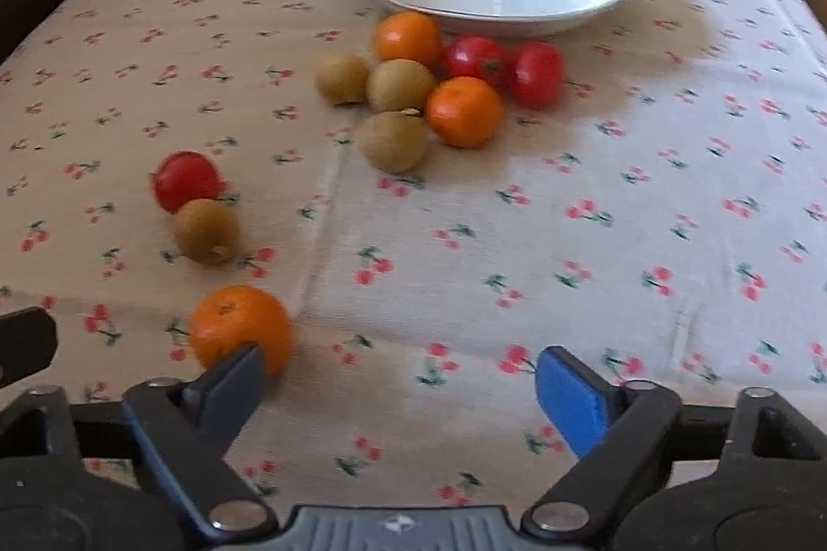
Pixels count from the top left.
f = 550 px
**If something struck the orange @ (231, 318) on its left as seen in the photo, would the orange @ (231, 318) move toward the middle or the edge of the frame?**
the middle

**Taking the top-left corner as the origin, which would have the maximum y pixel coordinate, the tomato @ (538, 72) or the orange @ (231, 318)?**
the orange

**If a banner gradually covered the image from the bottom up, which of the orange @ (231, 318) or the tomato @ (538, 72) would be hidden first?**
the orange

**Sliding the orange @ (231, 318) straight sideways in the image until it meets the tomato @ (538, 72), which direction would it travel: left or right?**
right

